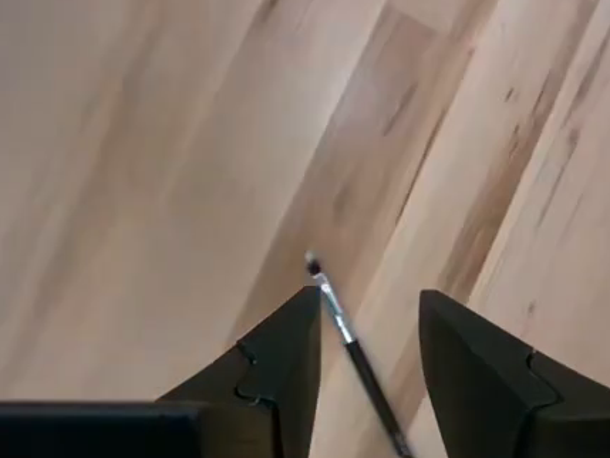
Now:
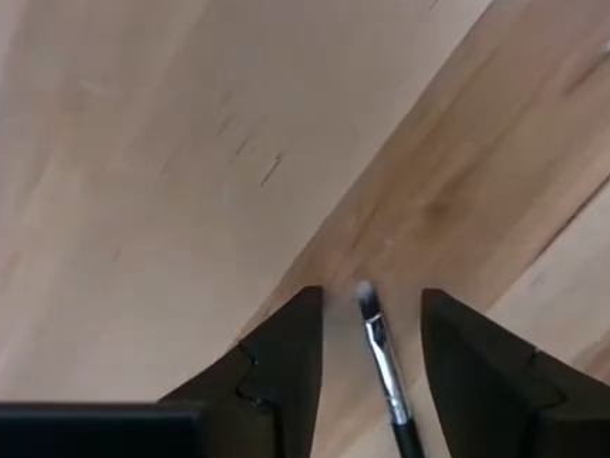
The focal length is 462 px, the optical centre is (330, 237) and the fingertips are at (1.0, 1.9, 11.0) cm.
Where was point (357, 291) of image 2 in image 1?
[306, 258]
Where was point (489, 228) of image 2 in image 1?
[368, 210]
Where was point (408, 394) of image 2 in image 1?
[354, 319]
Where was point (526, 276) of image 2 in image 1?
[393, 239]
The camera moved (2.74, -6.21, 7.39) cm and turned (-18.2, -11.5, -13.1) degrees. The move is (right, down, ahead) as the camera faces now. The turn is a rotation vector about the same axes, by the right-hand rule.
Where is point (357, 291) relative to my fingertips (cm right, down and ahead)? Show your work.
Same point in image 1: (306, 258)
Lens distortion: small
Without the rotation = (306, 258) rotated by (18.2, 11.5, 13.1) degrees = (413, 113)
Parallax in y = 113 − 291 = -178 px
Pixels from centre = 113 − 237 = -124 px
Depth = (focal length × move down − pixels from centre × move ahead) / parallax = (462 × (-6.21) − (-124) × 7.39) / (-178) = (-2869.02 − (-916.36)) / (-178) = -1952.66 / (-178) = 11.0 cm
Right of the camera = (x − centre x) × depth / focal length = (357 − 330) × 11.0 / 462 = 0.6 cm
Down from the camera = (y − centre y) × depth / focal length = (291 − 237) × 11.0 / 462 = 1.3 cm
Offset = (right, down, depth) − fingertips = (0.6, 1.3, 11.0) − (1.0, 1.9, 11.0) = (-0.4, -0.6, 0.0) cm
Between the fingers? yes
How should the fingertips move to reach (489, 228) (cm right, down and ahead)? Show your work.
Same point in image 1: (368, 210)
Lens distortion: small
Without the rotation = (368, 210) rotated by (18.2, 11.5, 13.1) degrees = (494, 73)
Parallax in y = 73 − 228 = -155 px
Pixels from centre = 73 − 237 = -164 px
Depth = (focal length × move down − pixels from centre × move ahead) / parallax = (462 × (-6.21) − (-164) × 7.39) / (-155) = (-2869.02 − (-1211.96)) / (-155) = -1657.06 / (-155) = 10.7 cm
Right of the camera = (x − centre x) × depth / focal length = (489 − 330) × 10.7 / 462 = 3.7 cm
Down from the camera = (y − centre y) × depth / focal length = (228 − 237) × 10.7 / 462 = -0.2 cm
Offset = (right, down, depth) − fingertips = (3.7, -0.2, 10.7) − (1.0, 1.9, 11.0) = (2.7, -2.1, -0.3) cm
Between the fingers? no
